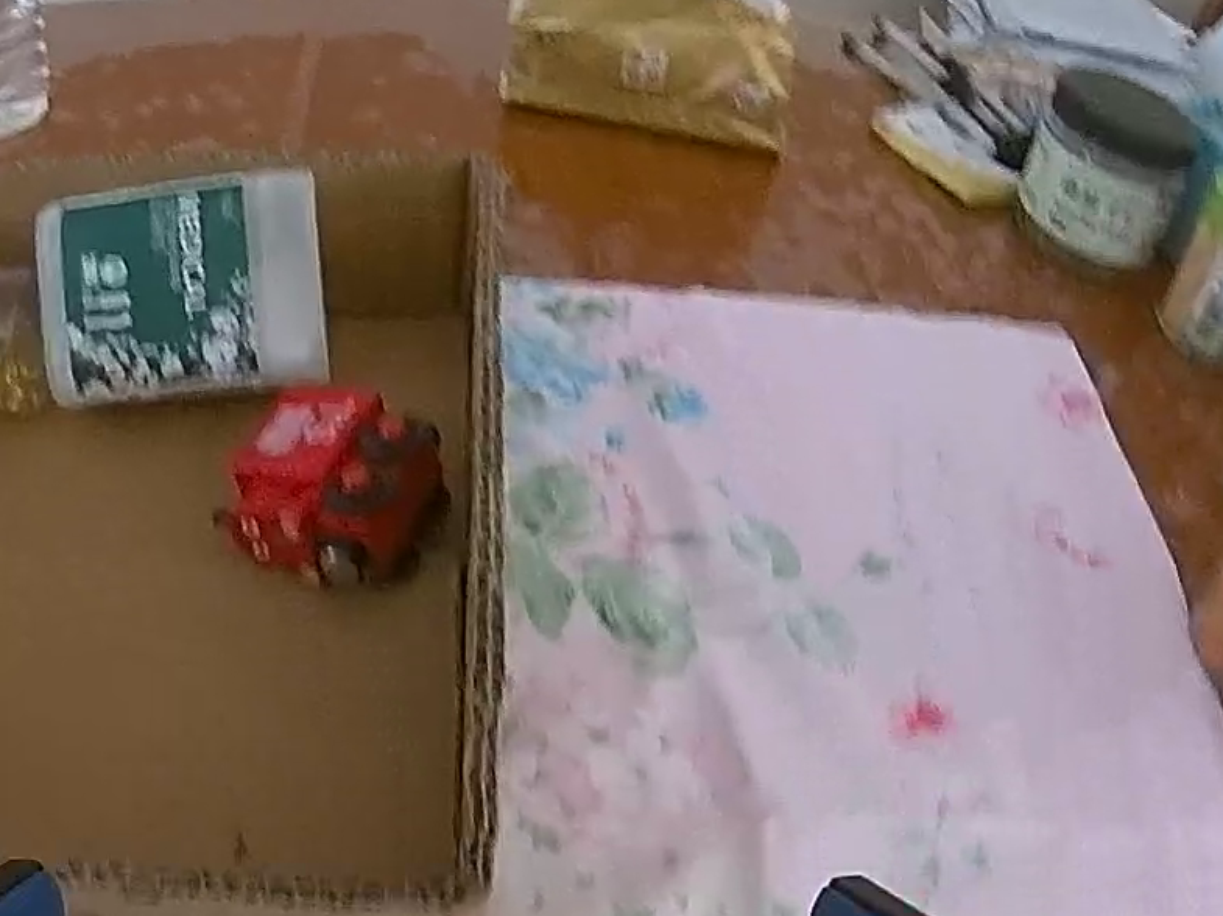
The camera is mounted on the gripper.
Prompt: Tell me the distance from the viewpoint to the pink floral cloth. Report lengths in cm. A rough figure will do.
Response: 33 cm

Prompt: For a 7 cm opening, is the red toy vehicle narrow enough? Yes or no?
Response: yes

Prompt: Depth reading at the red toy vehicle? Report lengths in cm. A rough figure will do.
Response: 29 cm

Prompt: Measure the straight-line distance from the brown cardboard box at (25,656) to the pink floral cloth at (848,592). Report lengths in cm. A rough figure will do.
Response: 23 cm

